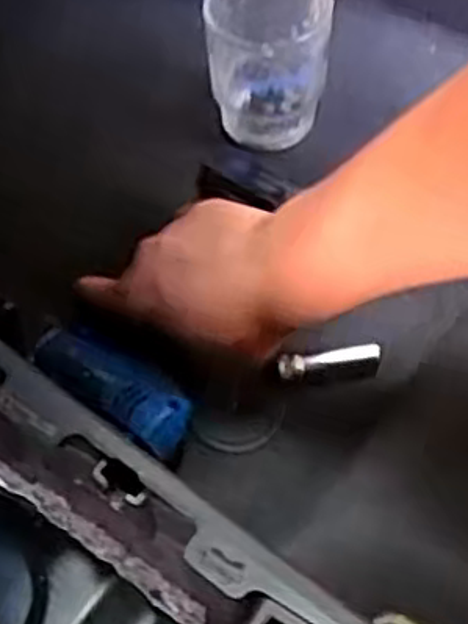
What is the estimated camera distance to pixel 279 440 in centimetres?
58.3

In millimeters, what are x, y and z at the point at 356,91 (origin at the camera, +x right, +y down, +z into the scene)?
(101, -182, 824)

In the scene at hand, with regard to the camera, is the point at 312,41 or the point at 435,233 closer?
the point at 435,233

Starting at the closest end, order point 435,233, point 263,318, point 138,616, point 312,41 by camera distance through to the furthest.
point 138,616
point 435,233
point 263,318
point 312,41

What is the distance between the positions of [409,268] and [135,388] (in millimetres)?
185

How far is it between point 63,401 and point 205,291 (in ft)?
0.688

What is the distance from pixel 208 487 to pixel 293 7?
0.364 meters

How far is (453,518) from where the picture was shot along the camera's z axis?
1.673ft

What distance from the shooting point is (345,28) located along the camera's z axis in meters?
0.824

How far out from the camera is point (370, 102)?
2.704 feet

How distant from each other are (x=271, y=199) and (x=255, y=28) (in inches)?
7.46

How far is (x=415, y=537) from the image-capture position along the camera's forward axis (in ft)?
1.640

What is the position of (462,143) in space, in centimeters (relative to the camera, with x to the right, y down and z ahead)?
(9.2, -6.8, 40.1)

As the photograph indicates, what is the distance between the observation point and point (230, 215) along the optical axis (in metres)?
0.562

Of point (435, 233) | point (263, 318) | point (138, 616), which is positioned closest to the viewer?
point (138, 616)

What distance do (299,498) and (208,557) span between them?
0.278 m

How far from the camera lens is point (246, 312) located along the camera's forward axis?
0.519 metres

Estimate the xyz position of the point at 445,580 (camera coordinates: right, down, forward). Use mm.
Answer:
(108, 138, 490)

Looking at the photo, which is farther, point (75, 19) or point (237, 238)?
point (75, 19)

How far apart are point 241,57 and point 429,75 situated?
0.195 m

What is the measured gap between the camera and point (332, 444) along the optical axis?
0.577m

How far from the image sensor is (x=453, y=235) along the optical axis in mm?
420

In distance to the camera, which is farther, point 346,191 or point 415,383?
point 415,383
